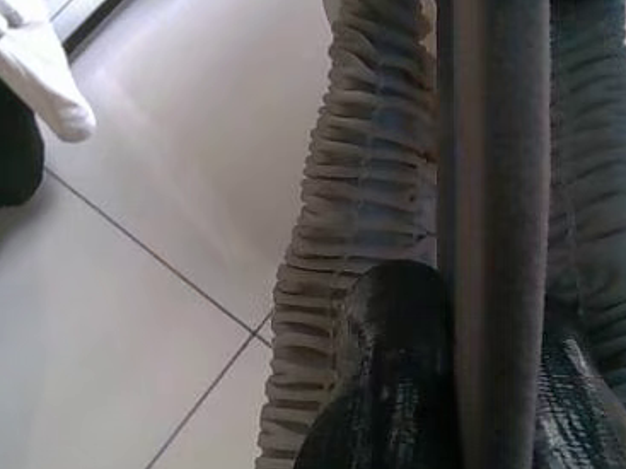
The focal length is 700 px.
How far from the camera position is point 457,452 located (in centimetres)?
5.9

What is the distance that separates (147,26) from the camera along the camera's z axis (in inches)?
39.20

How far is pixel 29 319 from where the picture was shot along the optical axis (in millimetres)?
890

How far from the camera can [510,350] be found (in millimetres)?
55

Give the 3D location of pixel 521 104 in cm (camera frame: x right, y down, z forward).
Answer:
(1.7, -1.1, 5.5)

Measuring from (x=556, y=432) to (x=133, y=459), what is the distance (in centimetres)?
81.0

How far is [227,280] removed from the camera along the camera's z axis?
2.760 feet

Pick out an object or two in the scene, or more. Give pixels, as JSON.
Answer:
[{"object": "grey hanger", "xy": [504, 138]}]

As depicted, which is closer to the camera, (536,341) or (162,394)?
(536,341)

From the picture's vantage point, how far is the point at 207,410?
797 millimetres

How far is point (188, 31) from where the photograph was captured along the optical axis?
97.3 cm

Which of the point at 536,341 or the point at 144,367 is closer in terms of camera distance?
the point at 536,341

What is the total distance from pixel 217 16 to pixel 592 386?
38.22 inches

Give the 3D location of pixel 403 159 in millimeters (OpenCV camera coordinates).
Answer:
(17, -14, 125)

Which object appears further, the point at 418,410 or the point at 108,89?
the point at 108,89

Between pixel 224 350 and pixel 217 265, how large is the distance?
0.105 meters

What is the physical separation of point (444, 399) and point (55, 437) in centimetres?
86.3

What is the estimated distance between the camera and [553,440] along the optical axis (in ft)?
0.193
